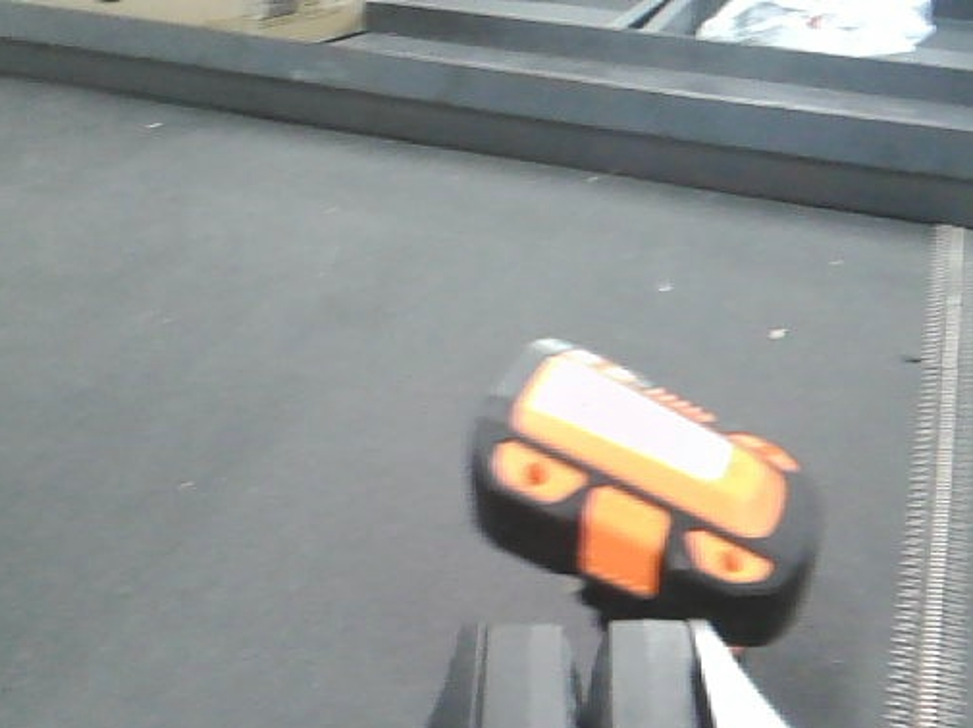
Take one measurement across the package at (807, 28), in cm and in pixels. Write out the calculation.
Real span ~ 36.7 cm
Edge pixels: (700, 28), (933, 28)
Span in the image = 933 - 700 = 233 px
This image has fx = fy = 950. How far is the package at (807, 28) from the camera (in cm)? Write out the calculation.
Depth = focal length * real span / span in the image = 950 * 36.7 / 233 = 149.6 cm
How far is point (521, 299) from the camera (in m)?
0.684
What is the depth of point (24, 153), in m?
0.865
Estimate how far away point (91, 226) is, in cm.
75.7
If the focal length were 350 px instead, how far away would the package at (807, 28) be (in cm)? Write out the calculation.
Depth = focal length * real span / span in the image = 350 * 36.7 / 233 = 55.1 cm
